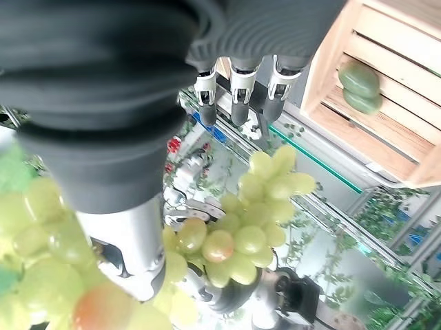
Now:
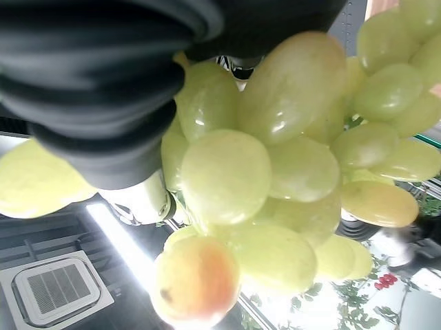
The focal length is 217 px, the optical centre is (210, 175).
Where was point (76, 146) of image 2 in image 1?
on the gripper
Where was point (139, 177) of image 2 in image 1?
moved
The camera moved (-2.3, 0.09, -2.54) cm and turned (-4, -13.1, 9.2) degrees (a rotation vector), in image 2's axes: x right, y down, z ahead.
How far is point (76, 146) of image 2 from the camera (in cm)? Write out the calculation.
Match in image 1: it moves with the camera, so can't triangulate
Depth ≈ 6.2 cm
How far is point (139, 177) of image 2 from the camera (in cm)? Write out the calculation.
Match in image 1: it moved, so can't triangulate
Depth ≈ 7.8 cm
